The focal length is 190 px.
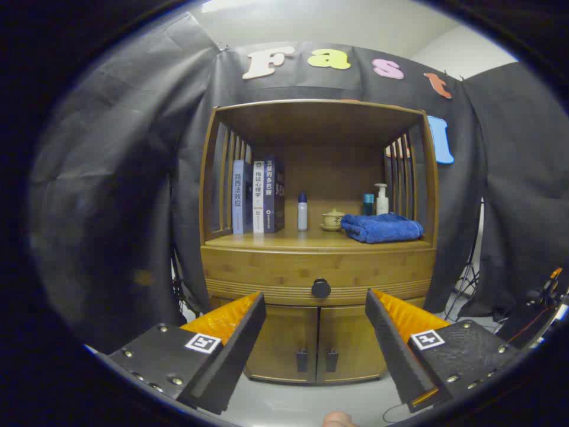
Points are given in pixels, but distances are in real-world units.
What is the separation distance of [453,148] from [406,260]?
0.805 meters

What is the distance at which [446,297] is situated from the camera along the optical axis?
72.3cm

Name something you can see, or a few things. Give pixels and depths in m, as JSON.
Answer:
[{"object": "wooden bamboo-coloured cabinet", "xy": [317, 279], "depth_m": 0.361}, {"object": "little tan lidded pot", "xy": [333, 219], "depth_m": 0.598}, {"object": "dark cap", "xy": [302, 199], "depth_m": 0.641}, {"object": "white pump bottle", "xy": [382, 198], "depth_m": 0.599}, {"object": "folded blue towel", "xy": [382, 228], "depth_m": 0.386}, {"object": "wide wooden drawer", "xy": [265, 274], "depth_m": 0.382}]

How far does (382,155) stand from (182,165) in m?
0.828

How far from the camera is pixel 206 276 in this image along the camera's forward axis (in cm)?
40.5

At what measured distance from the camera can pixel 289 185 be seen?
2.417 ft

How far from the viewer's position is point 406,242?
1.233 ft

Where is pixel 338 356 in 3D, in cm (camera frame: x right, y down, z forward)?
(12.3, 43.7, 36.7)

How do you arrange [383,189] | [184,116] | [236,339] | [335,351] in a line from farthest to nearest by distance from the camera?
1. [184,116]
2. [383,189]
3. [335,351]
4. [236,339]

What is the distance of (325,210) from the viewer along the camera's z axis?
71.7 centimetres

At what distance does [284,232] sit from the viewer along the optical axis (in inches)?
23.66

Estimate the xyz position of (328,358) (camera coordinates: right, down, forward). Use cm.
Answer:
(9.3, 43.7, 36.2)

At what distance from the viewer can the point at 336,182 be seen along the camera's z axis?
2.329 ft

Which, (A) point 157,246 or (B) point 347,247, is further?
(A) point 157,246

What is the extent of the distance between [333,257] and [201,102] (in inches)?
37.94

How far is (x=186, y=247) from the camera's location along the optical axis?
2.396ft

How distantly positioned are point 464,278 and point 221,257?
4.271ft

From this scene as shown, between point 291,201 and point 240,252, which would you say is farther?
point 291,201
